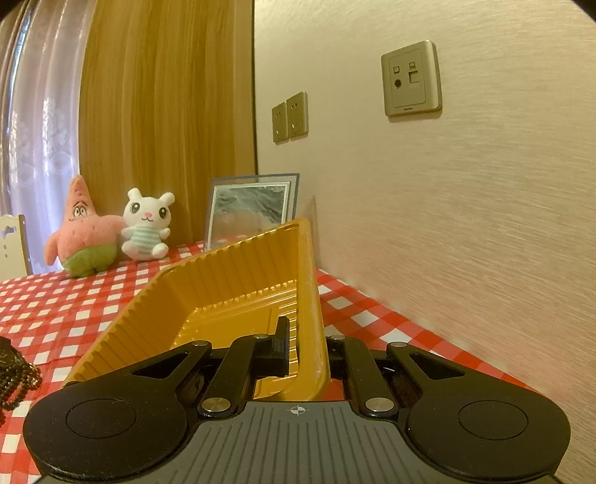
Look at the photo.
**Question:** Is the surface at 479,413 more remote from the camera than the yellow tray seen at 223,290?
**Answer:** no

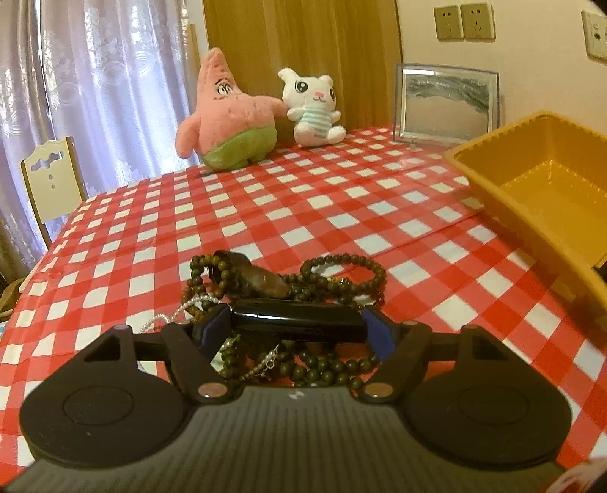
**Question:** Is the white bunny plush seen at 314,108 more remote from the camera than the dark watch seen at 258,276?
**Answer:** yes

